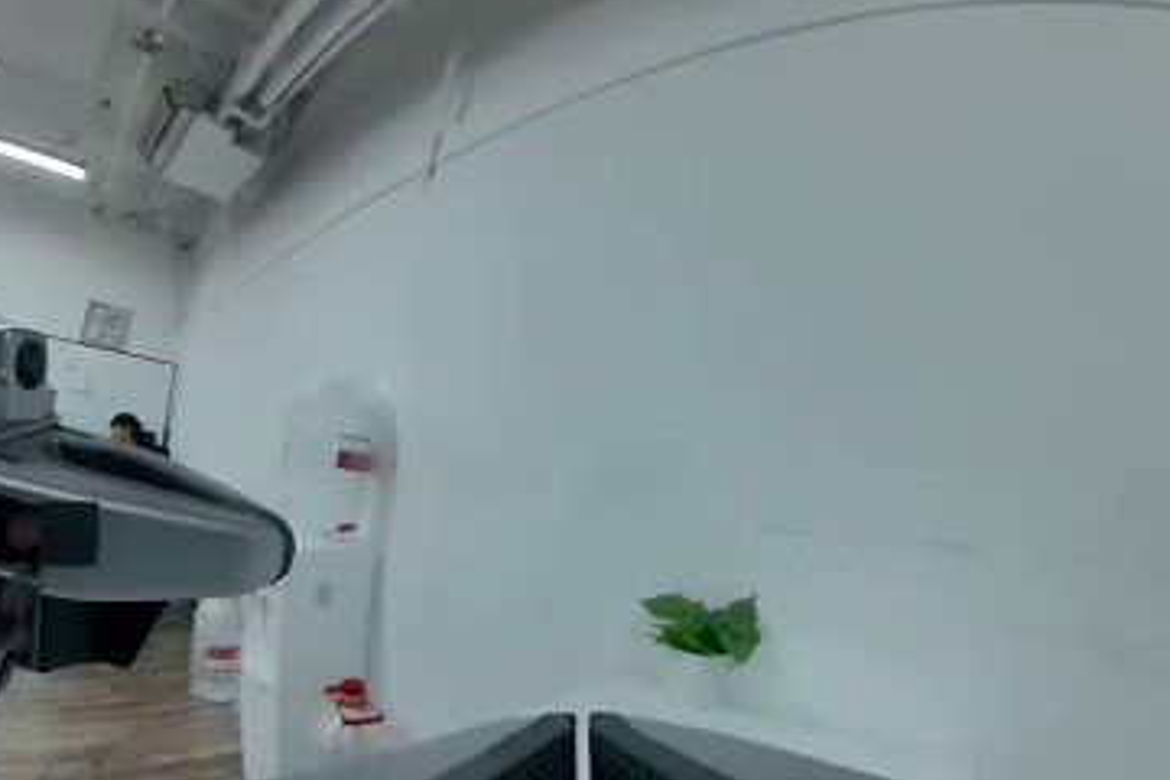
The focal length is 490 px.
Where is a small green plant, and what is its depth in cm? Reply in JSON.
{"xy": [687, 625], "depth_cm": 72.7}
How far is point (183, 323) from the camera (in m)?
3.514
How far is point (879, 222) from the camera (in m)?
0.719
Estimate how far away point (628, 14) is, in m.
1.113
